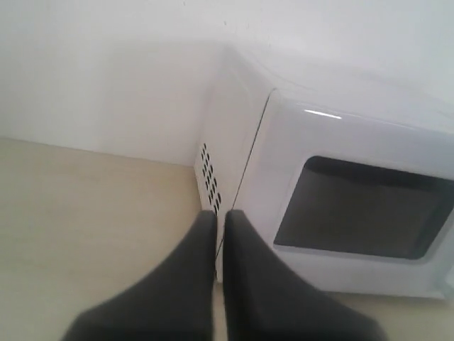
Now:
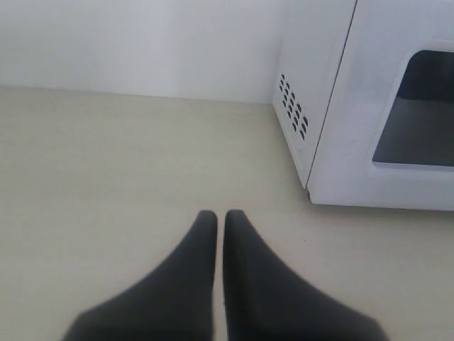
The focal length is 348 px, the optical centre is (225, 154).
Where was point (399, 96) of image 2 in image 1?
[297, 189]
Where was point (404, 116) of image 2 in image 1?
[301, 205]
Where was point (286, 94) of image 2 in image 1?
[206, 164]
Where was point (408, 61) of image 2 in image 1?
[305, 162]
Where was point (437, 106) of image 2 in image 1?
[327, 200]
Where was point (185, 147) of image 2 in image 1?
[99, 209]
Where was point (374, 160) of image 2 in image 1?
[275, 242]
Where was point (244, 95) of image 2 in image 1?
[167, 156]
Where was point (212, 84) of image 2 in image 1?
[136, 142]
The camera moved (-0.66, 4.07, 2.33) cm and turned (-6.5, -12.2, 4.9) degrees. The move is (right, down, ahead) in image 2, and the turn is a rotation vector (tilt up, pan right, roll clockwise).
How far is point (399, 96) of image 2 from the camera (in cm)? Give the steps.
Match in image 1: (297, 189)
Lens distortion: small
Corrected for the turn = (297, 189) rotated by (6.5, 12.2, -4.9) degrees = (380, 140)
Parallax in y = 140 - 96 = 44 px
Pixels from centre = 140 - 154 = -14 px
Depth = (focal length · move down - pixels from centre · move ahead) / parallax = (348 · 4.07 - (-14) · 2.33) / 44 = (1416.36 - (-32.62)) / 44 = 1448.98 / 44 = 32.9 cm
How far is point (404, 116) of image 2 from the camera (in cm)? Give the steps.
Match in image 1: (301, 205)
Lens distortion: small
Corrected for the turn = (301, 205) rotated by (6.5, 12.2, -4.9) degrees = (385, 157)
Parallax in y = 157 - 116 = 41 px
Pixels from centre = 157 - 154 = 3 px
Depth = (focal length · move down - pixels from centre · move ahead) / parallax = (348 · 4.07 - 3 · 2.33) / 41 = (1416.36 - 6.99) / 41 = 1409.37 / 41 = 34.4 cm
